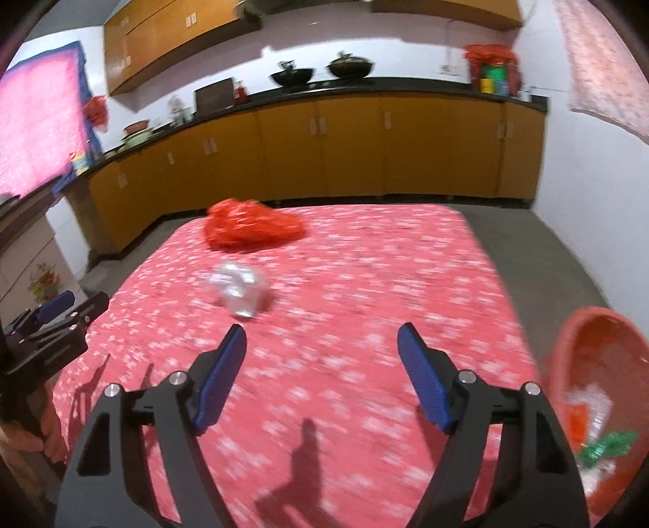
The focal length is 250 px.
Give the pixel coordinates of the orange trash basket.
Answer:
(604,337)

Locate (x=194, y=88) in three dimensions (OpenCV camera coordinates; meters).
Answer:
(-1.173, -1.601, 1.612)

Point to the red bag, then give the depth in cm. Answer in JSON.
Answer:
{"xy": [254, 226], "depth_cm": 32.8}

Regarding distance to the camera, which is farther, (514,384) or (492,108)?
(492,108)

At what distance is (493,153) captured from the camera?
1.18 meters

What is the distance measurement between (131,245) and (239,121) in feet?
4.47

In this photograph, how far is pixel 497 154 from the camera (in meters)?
1.17

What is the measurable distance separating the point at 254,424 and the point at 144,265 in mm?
367

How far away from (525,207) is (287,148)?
176.4 centimetres

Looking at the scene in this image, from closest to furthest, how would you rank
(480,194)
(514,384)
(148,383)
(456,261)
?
(514,384) → (148,383) → (456,261) → (480,194)

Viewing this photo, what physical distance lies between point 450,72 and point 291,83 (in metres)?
1.22

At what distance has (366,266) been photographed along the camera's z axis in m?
0.28

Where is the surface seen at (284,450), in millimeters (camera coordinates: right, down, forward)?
(-27, 126, 134)

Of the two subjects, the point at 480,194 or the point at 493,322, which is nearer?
the point at 493,322

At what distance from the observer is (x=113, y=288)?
1.18 meters

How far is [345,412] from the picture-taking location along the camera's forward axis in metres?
0.15

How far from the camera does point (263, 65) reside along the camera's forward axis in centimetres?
148.4

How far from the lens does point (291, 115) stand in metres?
1.28

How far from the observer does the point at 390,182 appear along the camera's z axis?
1.46 metres
